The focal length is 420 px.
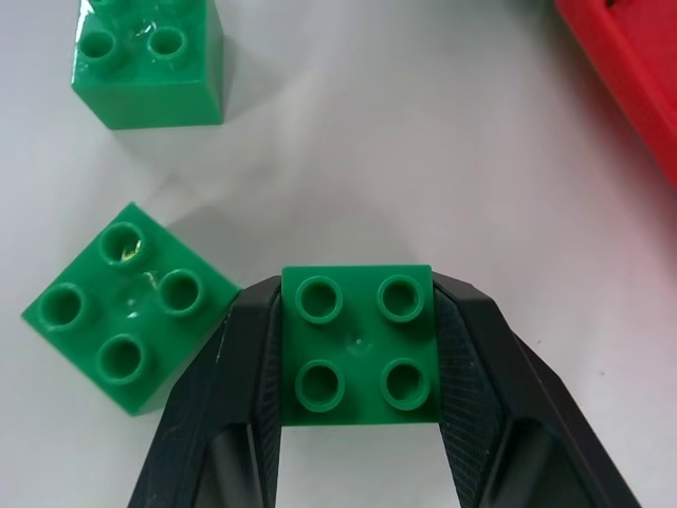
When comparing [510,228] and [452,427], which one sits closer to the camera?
[452,427]

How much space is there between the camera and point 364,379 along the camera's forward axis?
82 millimetres

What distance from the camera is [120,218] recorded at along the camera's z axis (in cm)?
9.1

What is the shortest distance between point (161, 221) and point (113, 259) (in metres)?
0.027

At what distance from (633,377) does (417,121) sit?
3.56 inches

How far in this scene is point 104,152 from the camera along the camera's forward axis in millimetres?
118

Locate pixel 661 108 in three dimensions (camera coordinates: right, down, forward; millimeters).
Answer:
(83, -36, 105)

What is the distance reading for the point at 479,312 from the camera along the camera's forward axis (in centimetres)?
7.2

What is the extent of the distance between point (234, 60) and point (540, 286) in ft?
0.359

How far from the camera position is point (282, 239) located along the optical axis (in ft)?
0.373

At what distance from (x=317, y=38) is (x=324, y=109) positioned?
24mm

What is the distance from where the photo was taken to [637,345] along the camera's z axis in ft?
0.361

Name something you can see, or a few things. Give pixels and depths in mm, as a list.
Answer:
- green block (363, 357): 83 mm

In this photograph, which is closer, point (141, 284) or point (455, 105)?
point (141, 284)

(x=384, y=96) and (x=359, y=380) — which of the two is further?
(x=384, y=96)

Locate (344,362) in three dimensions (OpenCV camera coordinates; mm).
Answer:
(2, 22, 83)

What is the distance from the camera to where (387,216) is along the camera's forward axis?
0.116 meters

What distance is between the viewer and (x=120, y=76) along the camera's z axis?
99 millimetres
